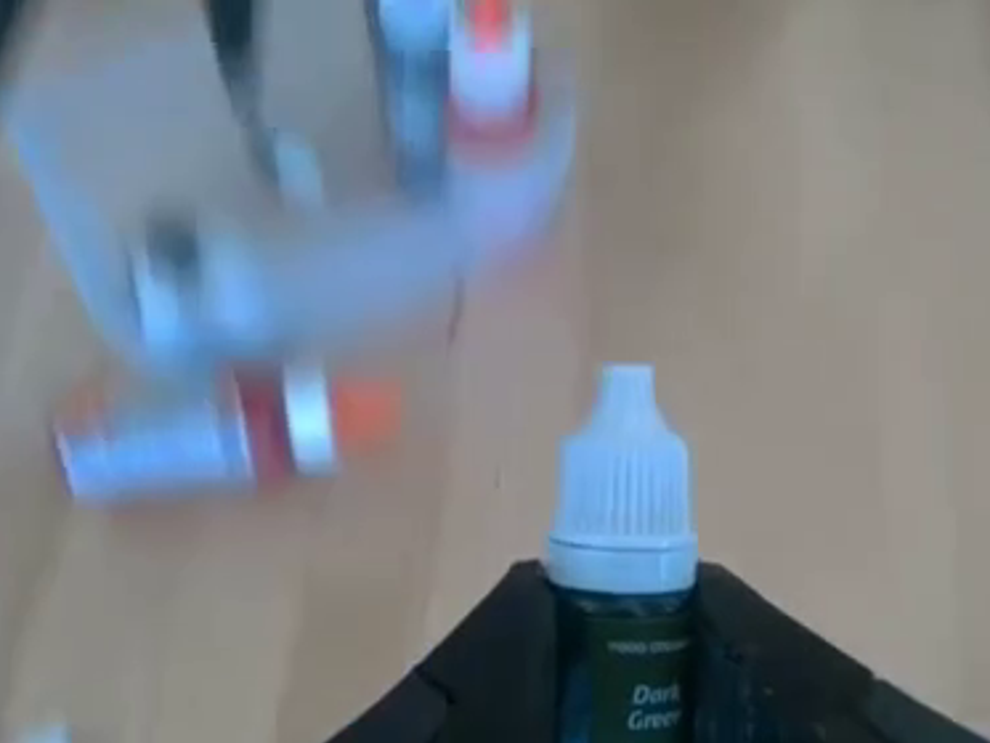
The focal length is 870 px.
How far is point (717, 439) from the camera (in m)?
0.334
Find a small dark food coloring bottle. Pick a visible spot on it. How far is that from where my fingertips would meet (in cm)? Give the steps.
Where the fingertips would meet: at (608, 626), depth: about 10.9 cm
Small dark food coloring bottle: at (619, 545), depth: about 9.5 cm
Forward = object depth - fingertip depth = 9.5 - 10.9 = -1.4 cm
Right of the fingertips: about 0.0 cm
Down from the fingertips: about -1.1 cm
Straight-line distance = sqrt(forward^2 + right^2 + down^2) = sqrt((-1.4)^2 + 0.0^2 + (-1.1)^2) = 1.8 cm
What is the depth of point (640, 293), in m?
0.360
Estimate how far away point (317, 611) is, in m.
0.309
